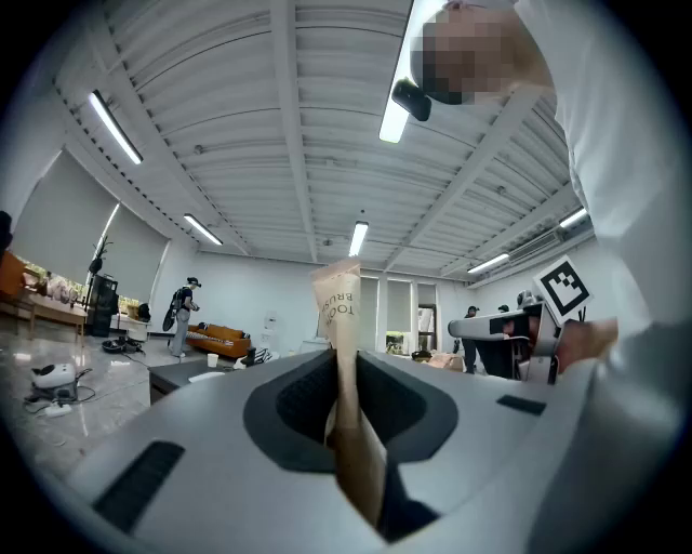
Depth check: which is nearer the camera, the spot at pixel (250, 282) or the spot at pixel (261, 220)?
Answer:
spot at pixel (261, 220)
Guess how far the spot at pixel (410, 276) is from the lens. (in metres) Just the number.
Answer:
4.5
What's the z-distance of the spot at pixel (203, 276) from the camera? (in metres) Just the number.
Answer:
3.6
